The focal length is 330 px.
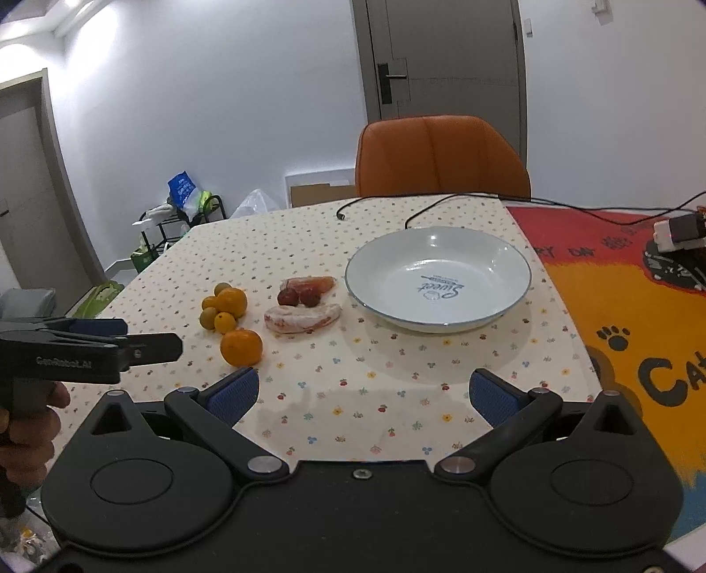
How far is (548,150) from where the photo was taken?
132.8 cm

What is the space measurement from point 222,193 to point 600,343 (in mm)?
2162

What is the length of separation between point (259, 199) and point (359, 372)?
1.700 meters

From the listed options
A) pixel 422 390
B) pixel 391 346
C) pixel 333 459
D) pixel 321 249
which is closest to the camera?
pixel 333 459

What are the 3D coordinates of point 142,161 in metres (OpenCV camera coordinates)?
(-1.573, -0.939, 1.838)

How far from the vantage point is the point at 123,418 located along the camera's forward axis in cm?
6.7

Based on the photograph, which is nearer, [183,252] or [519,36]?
[183,252]

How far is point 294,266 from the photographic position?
0.484 metres

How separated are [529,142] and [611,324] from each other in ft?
5.438

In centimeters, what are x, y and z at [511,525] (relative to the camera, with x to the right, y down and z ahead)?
(2.3, 3.7, 3.8)

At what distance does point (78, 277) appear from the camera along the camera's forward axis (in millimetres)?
2091

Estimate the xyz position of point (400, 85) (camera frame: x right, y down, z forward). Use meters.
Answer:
(0.205, -1.105, 1.505)

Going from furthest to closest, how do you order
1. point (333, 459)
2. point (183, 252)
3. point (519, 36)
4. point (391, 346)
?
point (519, 36)
point (183, 252)
point (391, 346)
point (333, 459)

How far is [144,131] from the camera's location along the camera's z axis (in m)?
1.714

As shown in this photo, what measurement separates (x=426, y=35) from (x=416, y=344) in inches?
68.80

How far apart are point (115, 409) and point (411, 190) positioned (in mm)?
793

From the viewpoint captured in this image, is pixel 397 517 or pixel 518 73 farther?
pixel 518 73

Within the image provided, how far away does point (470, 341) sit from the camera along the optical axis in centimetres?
31.2

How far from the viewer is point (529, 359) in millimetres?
278

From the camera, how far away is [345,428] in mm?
249

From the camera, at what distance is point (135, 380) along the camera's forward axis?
311mm

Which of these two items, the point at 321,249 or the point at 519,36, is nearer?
the point at 321,249

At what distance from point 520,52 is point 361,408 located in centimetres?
192.6
